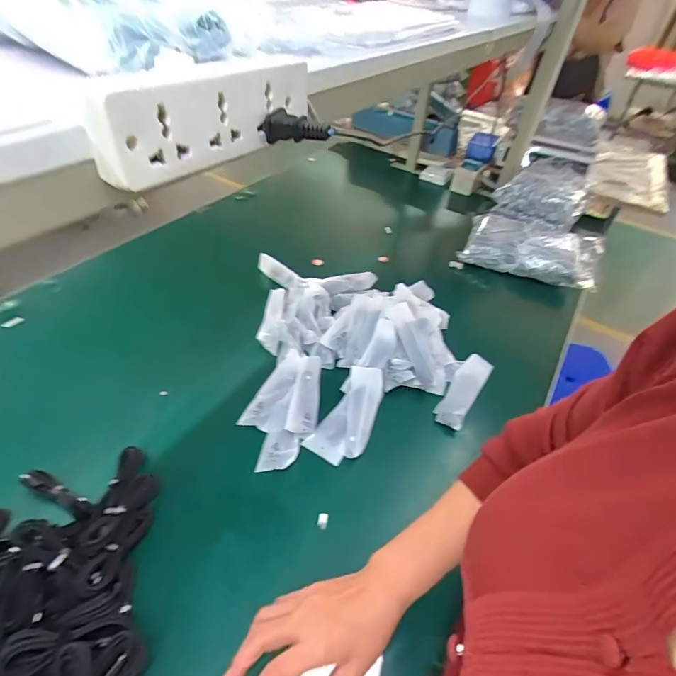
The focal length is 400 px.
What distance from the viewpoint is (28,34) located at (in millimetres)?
271

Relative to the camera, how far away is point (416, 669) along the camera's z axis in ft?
1.40

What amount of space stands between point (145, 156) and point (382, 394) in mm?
543

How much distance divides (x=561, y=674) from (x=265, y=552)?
0.44m

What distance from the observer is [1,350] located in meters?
0.76

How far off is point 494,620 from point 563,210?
119.6 cm

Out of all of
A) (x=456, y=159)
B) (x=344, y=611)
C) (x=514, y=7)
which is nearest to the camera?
(x=344, y=611)

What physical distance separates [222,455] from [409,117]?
4.788ft

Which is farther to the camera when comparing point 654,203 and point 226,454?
point 654,203

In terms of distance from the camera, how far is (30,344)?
2.549 ft

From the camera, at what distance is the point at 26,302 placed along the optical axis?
2.577ft

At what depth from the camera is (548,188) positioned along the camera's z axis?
1.20m

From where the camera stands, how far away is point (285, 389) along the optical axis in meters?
0.68

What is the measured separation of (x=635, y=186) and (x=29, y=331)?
1889mm

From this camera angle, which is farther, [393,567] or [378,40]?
[378,40]

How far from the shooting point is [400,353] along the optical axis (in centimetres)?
71.7

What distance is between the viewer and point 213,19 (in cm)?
30.2

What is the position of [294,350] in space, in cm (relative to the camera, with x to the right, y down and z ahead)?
(-7.8, 2.2, 71.5)

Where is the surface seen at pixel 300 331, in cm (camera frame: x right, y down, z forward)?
(-7.3, -1.2, 77.8)

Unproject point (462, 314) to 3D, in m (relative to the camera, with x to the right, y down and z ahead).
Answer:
(0.367, -0.070, 1.173)

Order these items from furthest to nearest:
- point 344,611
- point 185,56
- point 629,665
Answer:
point 344,611 → point 185,56 → point 629,665

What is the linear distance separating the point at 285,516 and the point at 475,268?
0.79 metres

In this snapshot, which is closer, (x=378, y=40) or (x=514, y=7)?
(x=378, y=40)
